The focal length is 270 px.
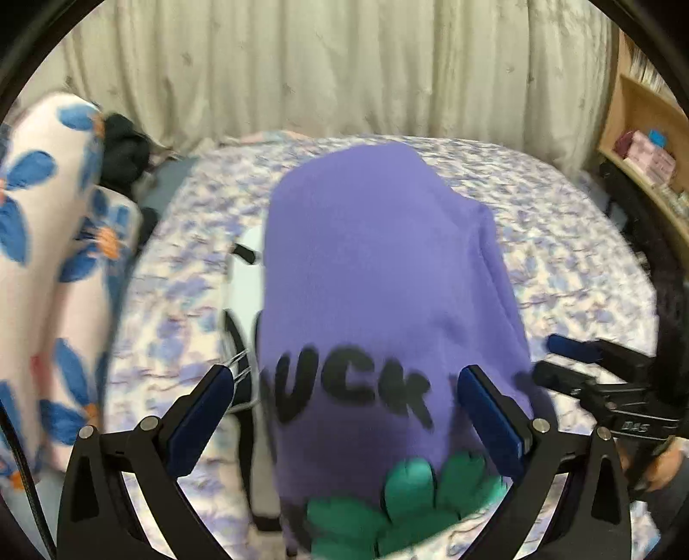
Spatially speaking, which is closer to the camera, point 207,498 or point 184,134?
point 207,498

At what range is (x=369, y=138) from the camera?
2.886 feet

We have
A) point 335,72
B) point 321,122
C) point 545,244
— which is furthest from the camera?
point 321,122

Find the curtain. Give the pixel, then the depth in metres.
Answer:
(327,69), 0.678 metres

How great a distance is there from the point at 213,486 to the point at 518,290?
595 millimetres

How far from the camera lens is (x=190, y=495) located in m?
0.213

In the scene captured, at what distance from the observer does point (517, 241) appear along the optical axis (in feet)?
1.698

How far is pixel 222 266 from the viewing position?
44.7cm

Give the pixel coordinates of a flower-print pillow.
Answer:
(48, 259)

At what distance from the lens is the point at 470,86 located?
72.6 centimetres

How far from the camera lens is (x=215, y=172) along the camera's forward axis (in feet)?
2.325

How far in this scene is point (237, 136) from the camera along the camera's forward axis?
828mm

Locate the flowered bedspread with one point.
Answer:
(569, 241)

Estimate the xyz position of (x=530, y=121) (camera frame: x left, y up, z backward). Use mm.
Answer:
(-808, 732, -741)

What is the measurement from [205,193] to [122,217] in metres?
0.262

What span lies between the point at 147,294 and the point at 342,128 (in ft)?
2.860

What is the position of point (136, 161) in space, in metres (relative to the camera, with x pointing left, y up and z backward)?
(0.583, 0.369, -0.510)

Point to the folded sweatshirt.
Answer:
[379, 276]

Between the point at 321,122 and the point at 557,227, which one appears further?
the point at 321,122

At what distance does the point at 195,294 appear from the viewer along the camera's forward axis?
15.93 inches

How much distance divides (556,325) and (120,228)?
92.2 centimetres
